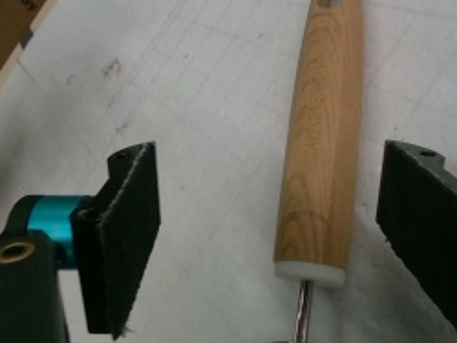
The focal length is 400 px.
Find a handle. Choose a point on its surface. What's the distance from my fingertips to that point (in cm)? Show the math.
Where the fingertips would meet: pixel (259, 184), depth ≈ 11.2 cm
Handle: pixel (324, 132), depth ≈ 12.4 cm
Forward = object depth - fingertip depth = 12.4 - 11.2 = 1.2 cm
Right of the fingertips ≈ 2.1 cm
Down from the fingertips ≈ -1.6 cm
Straight-line distance = √(forward² + right² + down²) = √(1.2² + 2.1² + (-1.6)²) = 2.9 cm
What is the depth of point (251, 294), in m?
0.135
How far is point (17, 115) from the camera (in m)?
0.329
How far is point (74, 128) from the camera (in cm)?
26.0
